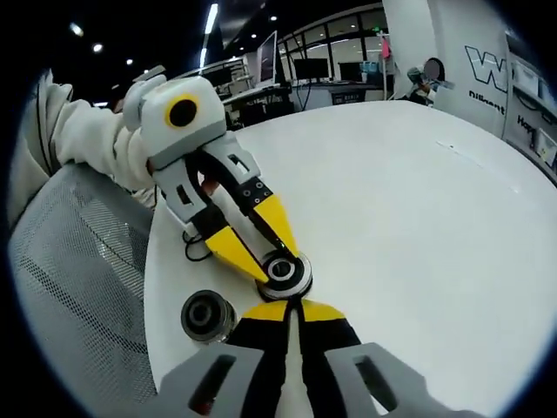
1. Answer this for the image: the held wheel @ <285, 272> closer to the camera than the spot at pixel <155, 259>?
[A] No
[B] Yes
B
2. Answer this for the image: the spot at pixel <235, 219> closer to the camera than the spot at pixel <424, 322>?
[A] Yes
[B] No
B
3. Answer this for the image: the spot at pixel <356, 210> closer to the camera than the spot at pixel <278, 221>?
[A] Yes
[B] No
B
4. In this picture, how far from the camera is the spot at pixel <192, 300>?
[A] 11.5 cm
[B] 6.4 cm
A
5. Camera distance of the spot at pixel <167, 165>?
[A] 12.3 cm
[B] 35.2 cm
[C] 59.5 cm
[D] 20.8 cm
A
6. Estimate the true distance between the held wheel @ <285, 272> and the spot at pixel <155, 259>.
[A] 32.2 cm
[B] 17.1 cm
B
